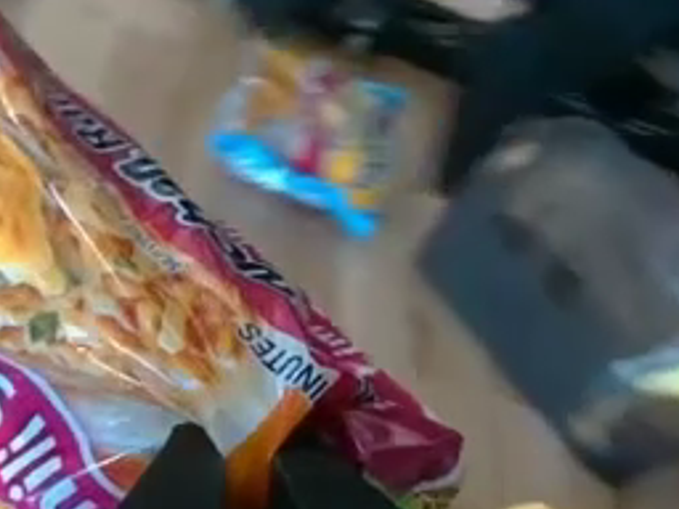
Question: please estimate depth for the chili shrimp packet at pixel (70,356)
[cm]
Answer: roughly 11.1 centimetres

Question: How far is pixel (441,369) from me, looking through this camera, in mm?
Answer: roughly 494 millimetres

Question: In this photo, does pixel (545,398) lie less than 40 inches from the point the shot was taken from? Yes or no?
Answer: yes

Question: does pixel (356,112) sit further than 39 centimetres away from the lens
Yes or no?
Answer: yes

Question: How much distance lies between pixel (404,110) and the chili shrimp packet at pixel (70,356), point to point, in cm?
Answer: roughly 56.9 centimetres

